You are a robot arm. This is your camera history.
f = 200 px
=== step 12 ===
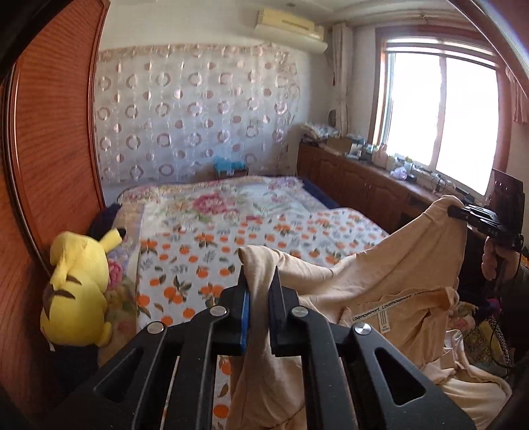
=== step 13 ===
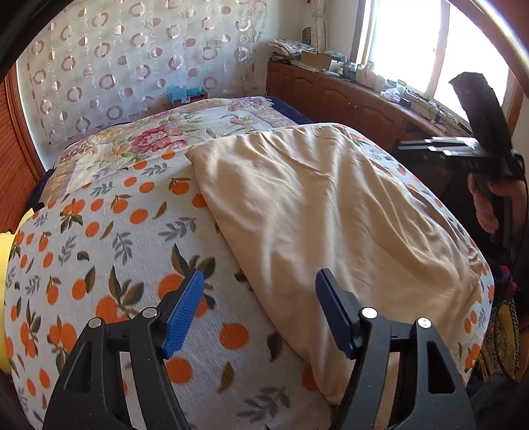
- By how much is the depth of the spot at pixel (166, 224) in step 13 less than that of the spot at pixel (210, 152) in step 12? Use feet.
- 6.1 feet.
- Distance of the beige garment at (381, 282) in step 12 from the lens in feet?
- 0.6 feet.
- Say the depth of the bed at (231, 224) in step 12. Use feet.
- 1.7 feet.
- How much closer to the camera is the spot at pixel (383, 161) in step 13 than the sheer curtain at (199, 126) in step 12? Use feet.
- 5.1 feet.
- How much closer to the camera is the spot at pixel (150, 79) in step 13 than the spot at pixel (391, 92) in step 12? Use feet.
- 0.8 feet.
